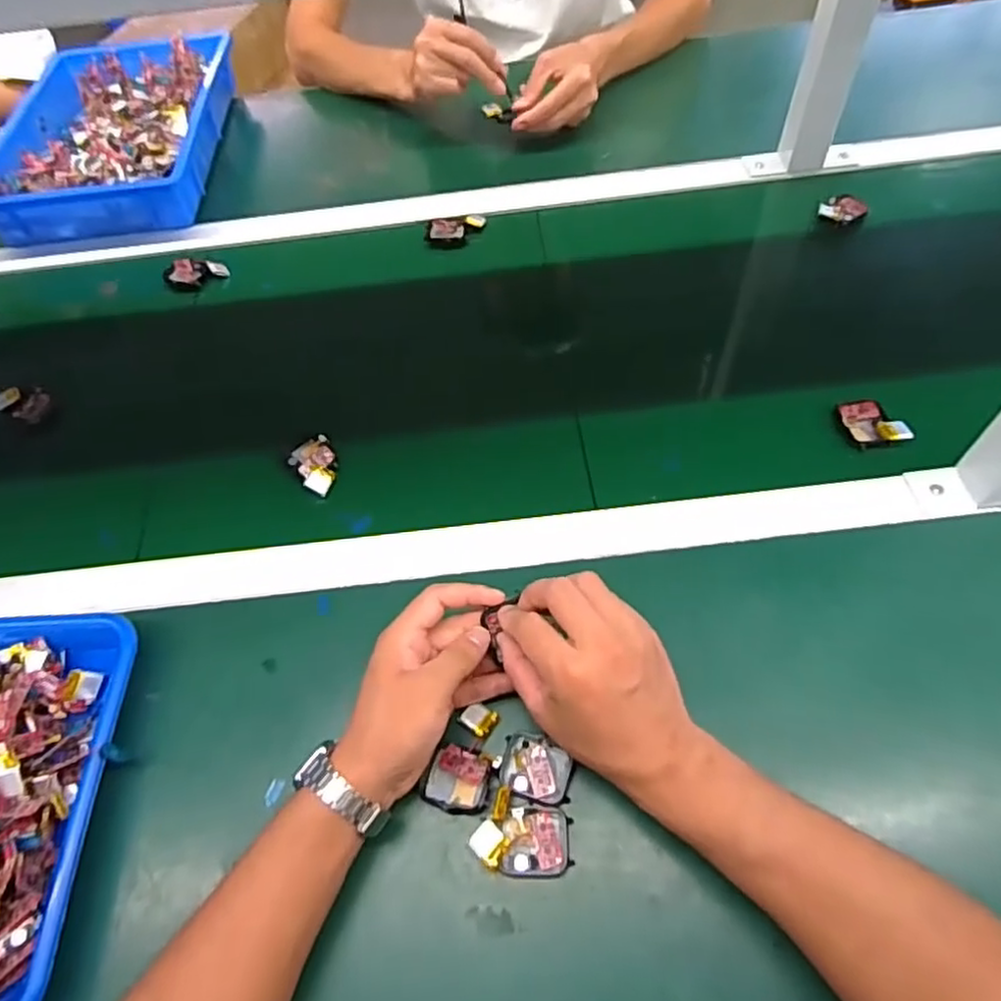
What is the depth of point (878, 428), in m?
0.554
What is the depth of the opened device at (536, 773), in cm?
43.4
